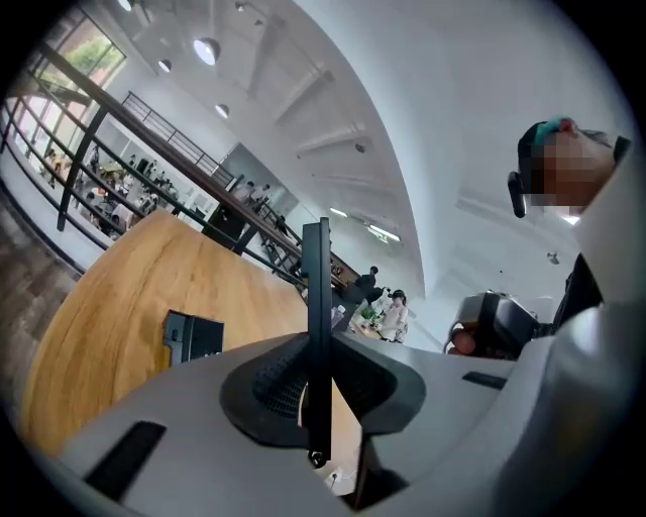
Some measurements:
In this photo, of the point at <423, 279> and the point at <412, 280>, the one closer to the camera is the point at <423, 279>.
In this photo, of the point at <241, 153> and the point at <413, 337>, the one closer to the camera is the point at <413, 337>.
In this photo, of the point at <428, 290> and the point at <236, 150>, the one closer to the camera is the point at <428, 290>.
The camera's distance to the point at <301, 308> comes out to three feet.
